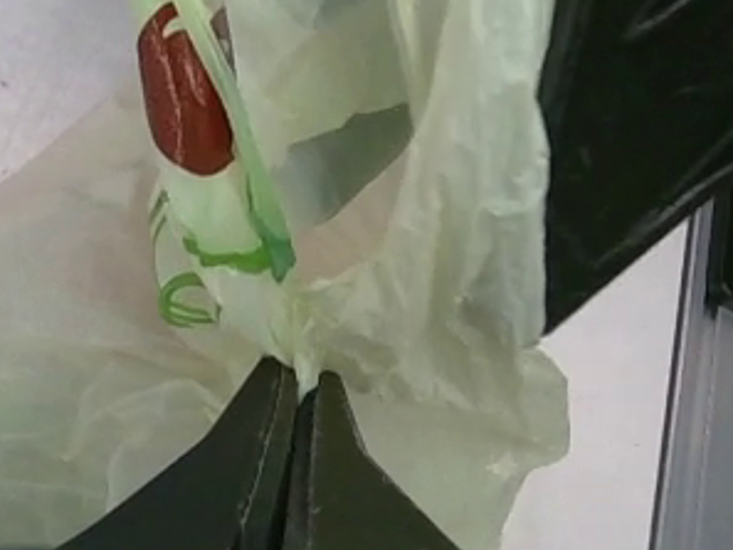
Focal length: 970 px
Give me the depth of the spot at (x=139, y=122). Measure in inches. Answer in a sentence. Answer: The distance from the camera to the spot at (x=139, y=122) is 13.6in.
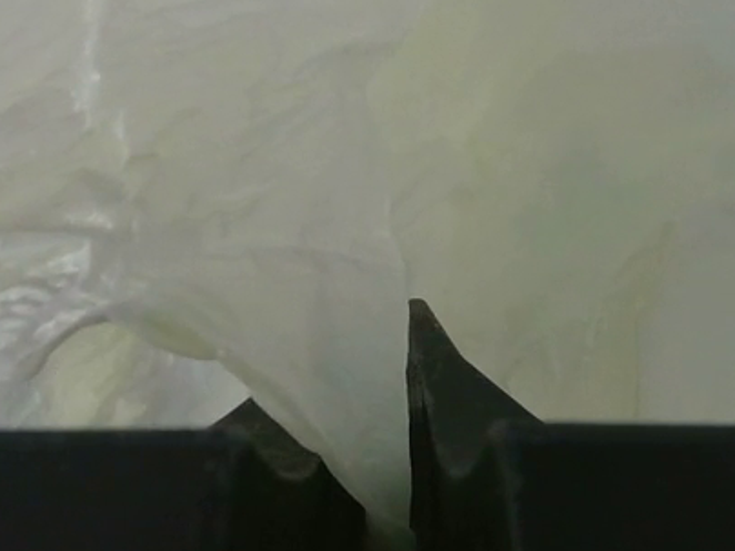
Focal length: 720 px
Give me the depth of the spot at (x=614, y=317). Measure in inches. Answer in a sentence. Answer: The distance from the camera to the spot at (x=614, y=317) is 10.2in.
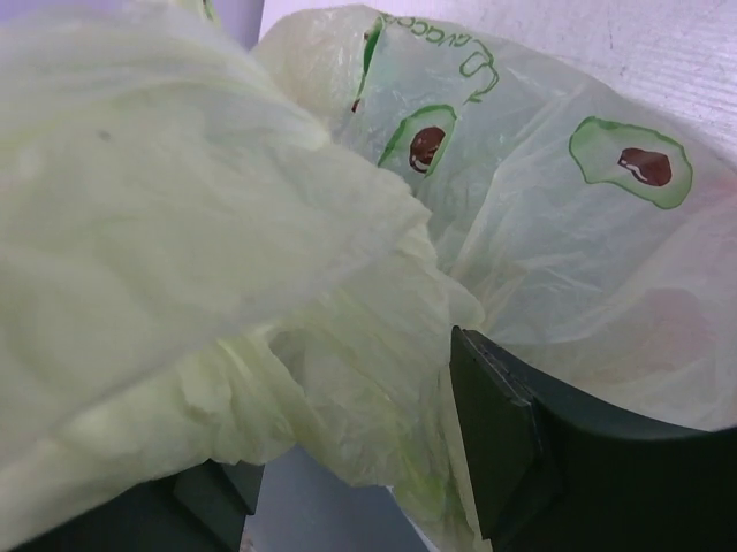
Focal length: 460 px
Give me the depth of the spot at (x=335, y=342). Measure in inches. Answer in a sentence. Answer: The distance from the camera to the spot at (x=335, y=342) is 4.9in.
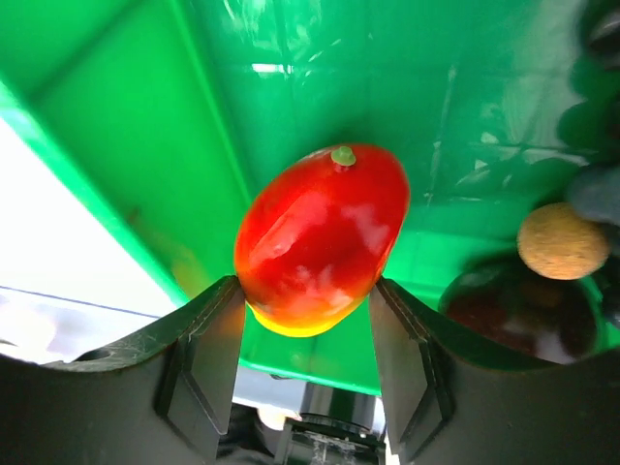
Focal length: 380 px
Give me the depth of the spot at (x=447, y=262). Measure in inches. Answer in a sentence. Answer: The distance from the camera to the spot at (x=447, y=262) is 7.6in.
